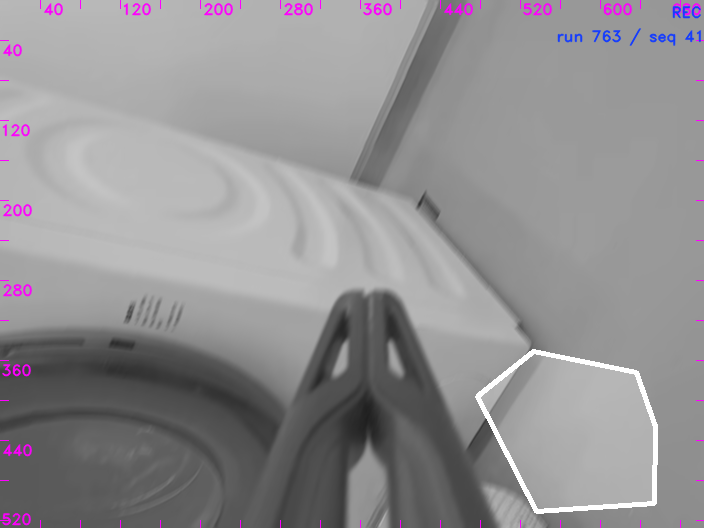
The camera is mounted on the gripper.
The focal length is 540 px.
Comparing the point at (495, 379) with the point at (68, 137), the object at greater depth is the point at (495, 379).
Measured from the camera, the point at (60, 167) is 17.2 inches away.
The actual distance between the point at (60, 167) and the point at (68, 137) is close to 2.0 inches.
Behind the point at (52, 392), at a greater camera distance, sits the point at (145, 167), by 4.4 inches.
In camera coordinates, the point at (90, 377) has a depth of 15.0 inches.
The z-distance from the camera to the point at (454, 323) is 20.4 inches.
